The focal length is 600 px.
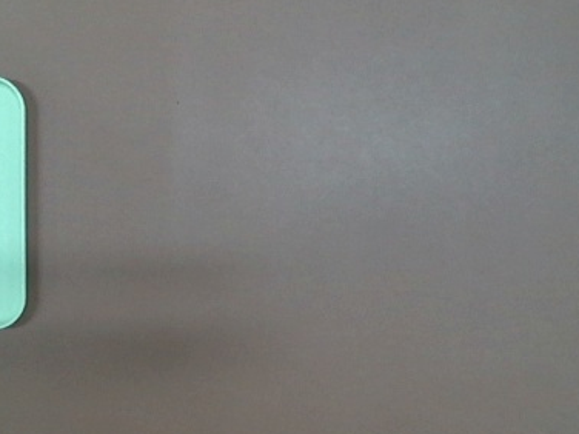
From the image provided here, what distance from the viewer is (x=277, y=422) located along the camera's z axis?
633mm

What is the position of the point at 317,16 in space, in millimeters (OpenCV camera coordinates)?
(28, -204, 615)

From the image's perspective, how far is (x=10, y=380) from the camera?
2.023 ft

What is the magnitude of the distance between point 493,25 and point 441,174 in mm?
158

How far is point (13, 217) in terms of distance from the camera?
60.6 centimetres

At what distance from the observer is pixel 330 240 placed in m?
0.627

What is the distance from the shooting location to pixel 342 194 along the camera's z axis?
0.625 metres

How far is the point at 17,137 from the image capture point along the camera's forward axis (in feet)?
1.975

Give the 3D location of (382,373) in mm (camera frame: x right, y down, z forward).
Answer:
(97, 166, 636)

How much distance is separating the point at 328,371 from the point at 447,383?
0.412 ft

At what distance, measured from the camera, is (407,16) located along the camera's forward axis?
24.40 inches

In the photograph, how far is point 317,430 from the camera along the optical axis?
2.085ft

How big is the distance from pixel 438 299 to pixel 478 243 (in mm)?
70

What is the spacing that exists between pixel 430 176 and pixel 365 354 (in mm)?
198

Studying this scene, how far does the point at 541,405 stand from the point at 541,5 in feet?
1.354

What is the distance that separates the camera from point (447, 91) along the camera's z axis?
625 millimetres

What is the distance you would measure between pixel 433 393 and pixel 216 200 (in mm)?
307

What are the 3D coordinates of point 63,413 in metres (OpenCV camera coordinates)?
(-0.245, 0.214, 0.621)
